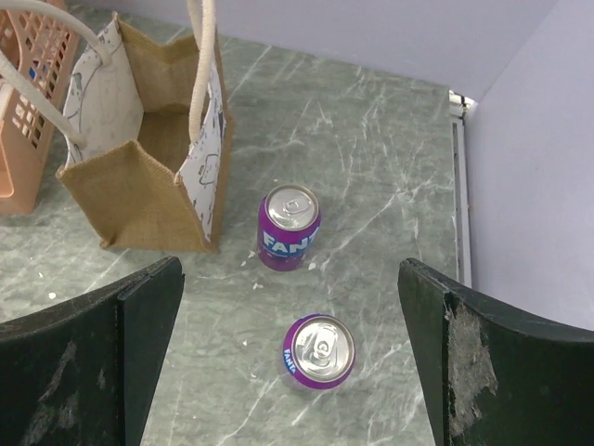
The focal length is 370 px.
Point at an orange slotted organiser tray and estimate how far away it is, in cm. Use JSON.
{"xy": [38, 44], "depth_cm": 46.8}
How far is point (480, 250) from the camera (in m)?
0.54
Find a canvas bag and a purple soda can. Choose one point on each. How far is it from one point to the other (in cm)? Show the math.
Canvas bag: pixel (149, 192), depth ≈ 37.9 cm
Purple soda can: pixel (290, 216), depth ≈ 36.5 cm
Offset in the image plane ≈ 14.9 cm
Depth offset = 37.9 − 36.5 = 1.4 cm
Straight-line distance = √(offset in the image plane² + depth offset²) = √(14.9² + 1.4²) = 15.0 cm
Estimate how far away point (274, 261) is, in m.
0.42
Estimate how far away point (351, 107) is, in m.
0.59
